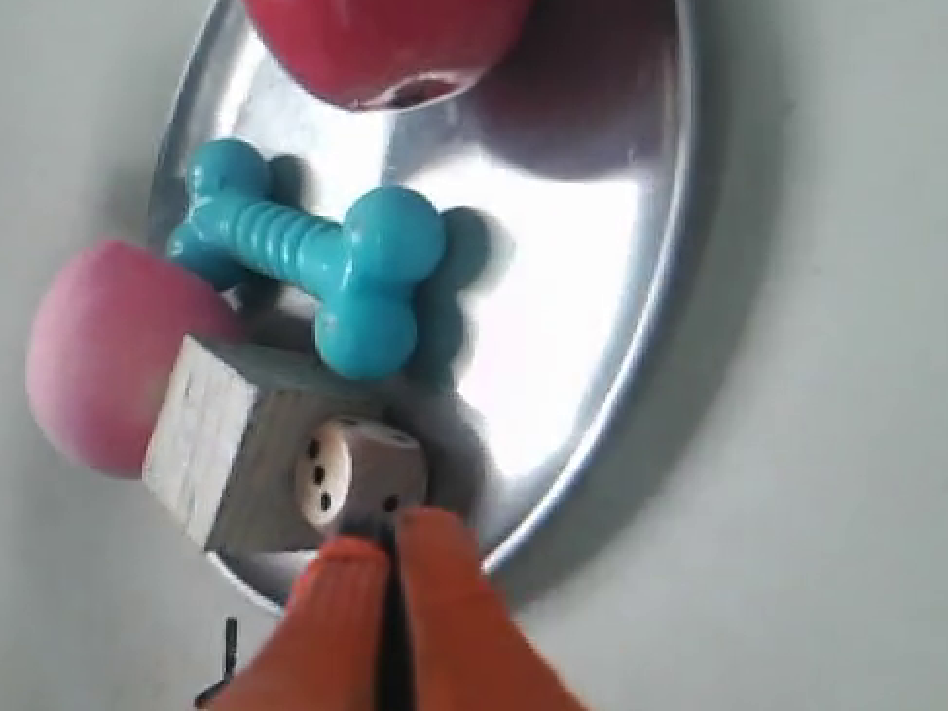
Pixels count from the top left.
The die at x=359, y=470 closer than 9.1cm to the fingertips? (Y/N) N.
